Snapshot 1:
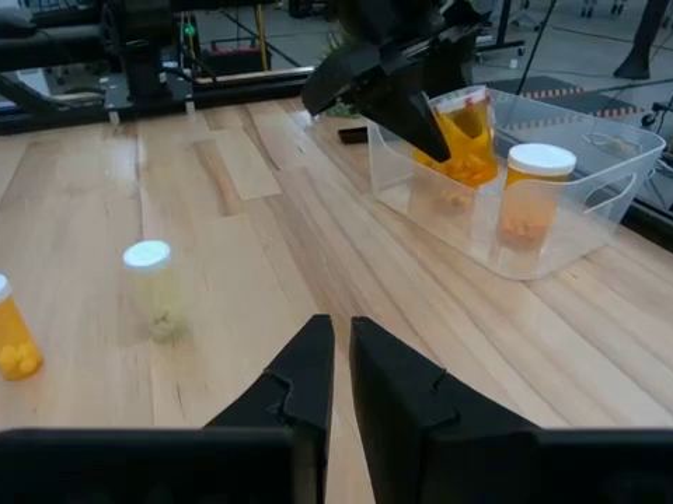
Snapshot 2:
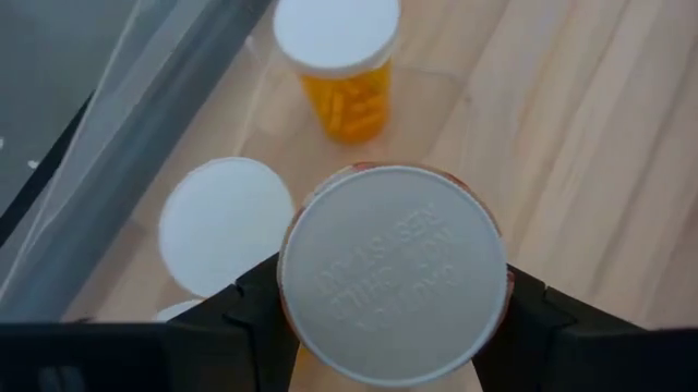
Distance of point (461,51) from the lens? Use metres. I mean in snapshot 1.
Depth: 0.364 metres.
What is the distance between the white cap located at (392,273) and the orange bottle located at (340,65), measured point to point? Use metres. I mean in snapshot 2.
roughly 0.076 metres
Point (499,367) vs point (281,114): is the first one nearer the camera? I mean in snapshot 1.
yep
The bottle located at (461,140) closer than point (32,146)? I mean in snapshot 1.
yep
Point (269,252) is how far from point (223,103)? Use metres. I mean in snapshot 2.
I get 0.124 metres.
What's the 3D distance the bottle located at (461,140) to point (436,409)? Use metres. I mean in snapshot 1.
Looks like 0.320 metres.
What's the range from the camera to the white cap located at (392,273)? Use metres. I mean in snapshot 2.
It's about 0.061 metres away.
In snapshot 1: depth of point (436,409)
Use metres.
The depth is 0.064 metres.
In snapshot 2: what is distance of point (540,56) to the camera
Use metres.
That's 0.183 metres.
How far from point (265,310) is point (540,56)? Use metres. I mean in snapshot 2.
My estimate is 0.189 metres.
